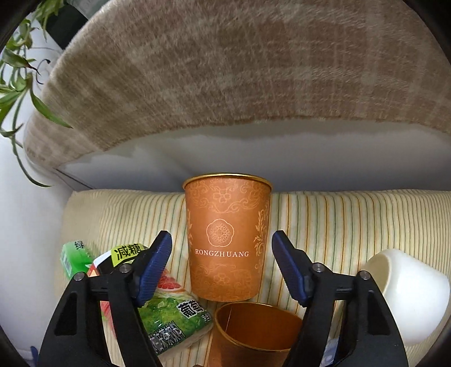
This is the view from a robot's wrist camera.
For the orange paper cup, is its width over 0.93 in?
yes
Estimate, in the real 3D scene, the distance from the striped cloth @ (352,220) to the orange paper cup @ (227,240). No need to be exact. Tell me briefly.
roughly 5 in
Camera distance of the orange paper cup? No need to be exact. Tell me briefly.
4 in, roughly.
